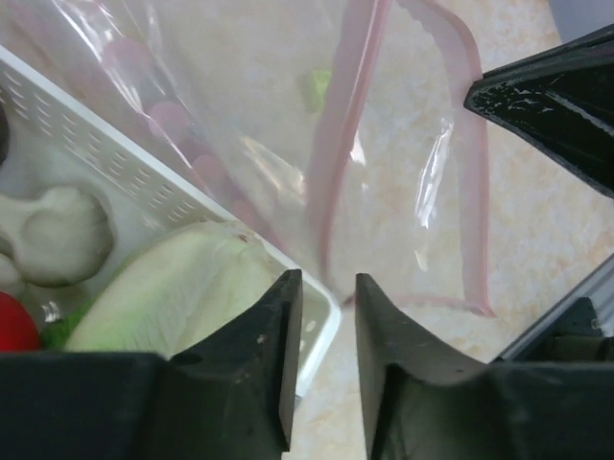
- If I'm looking through this camera, how far away is the spot at 221,287?
- Estimated at 196 mm.
- Distance from the spot at 129,19 to the spot at 106,297?
- 224 mm or so.
- Roughly how much farther back than the spot at 129,19 is the spot at 493,190?
- Estimated 162 mm.
- I wonder if the spot at 219,184 is further away from the camera than the spot at 367,190.
- Nope
- how far away is the spot at 472,215 from the camera in this shot
- Maybe 450 mm.
